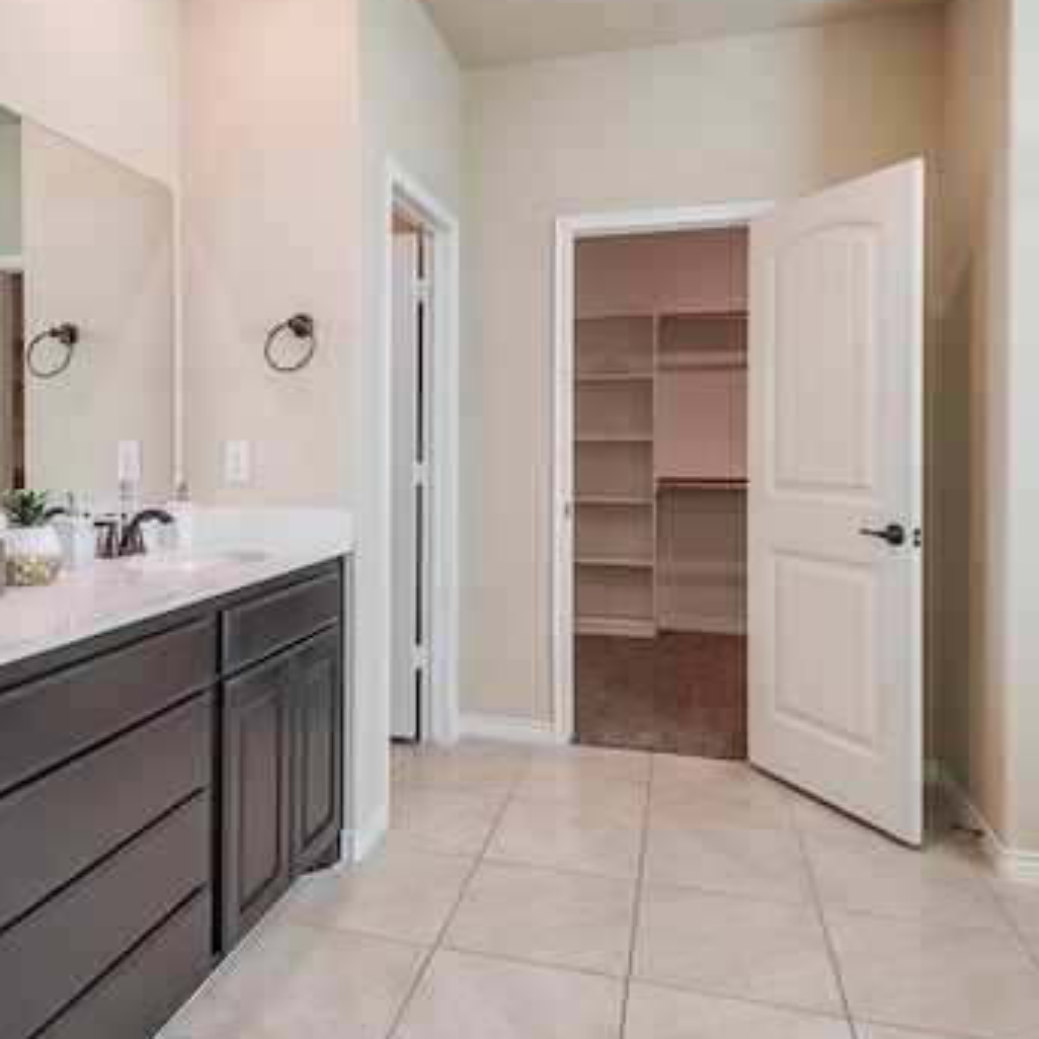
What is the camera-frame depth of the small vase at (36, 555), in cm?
193.8
